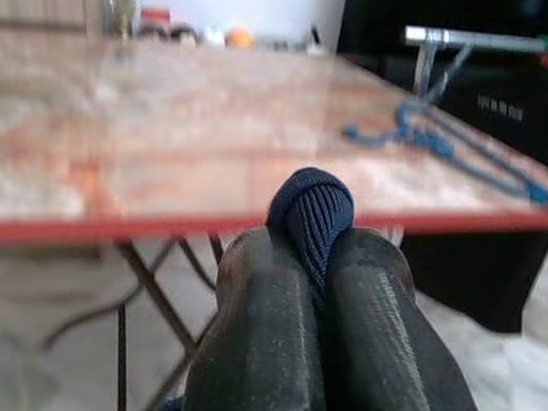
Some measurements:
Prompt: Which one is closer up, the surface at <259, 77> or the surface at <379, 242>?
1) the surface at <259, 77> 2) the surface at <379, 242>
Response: 2)

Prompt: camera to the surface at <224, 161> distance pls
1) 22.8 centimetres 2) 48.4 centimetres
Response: 2)

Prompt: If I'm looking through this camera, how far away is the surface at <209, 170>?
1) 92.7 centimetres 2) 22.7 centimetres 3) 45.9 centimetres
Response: 3)

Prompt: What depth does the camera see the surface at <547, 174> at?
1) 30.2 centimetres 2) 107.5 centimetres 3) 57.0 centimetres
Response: 3)

